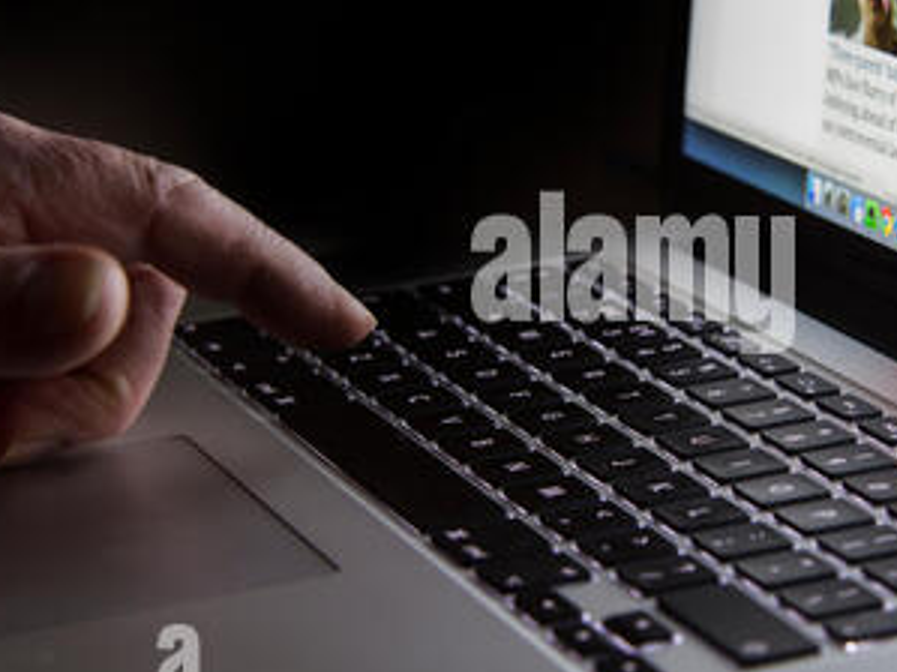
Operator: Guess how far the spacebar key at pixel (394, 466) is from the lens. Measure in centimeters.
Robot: The spacebar key at pixel (394, 466) sits about 75.5 centimeters away.
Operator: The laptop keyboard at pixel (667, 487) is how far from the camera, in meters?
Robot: 0.738 meters.
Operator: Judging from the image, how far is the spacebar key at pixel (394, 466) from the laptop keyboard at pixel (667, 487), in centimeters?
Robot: roughly 6.3 centimeters
